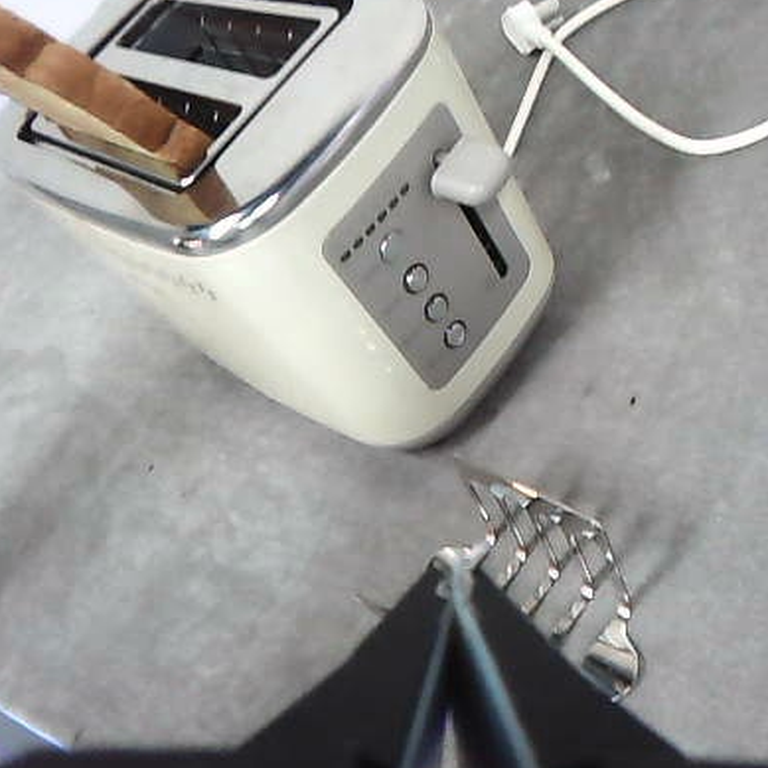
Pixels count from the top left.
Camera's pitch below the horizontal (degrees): 45 degrees
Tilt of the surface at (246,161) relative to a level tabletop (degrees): 5 degrees
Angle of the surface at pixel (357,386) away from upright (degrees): 0 degrees
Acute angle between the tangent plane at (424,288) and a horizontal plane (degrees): 90 degrees
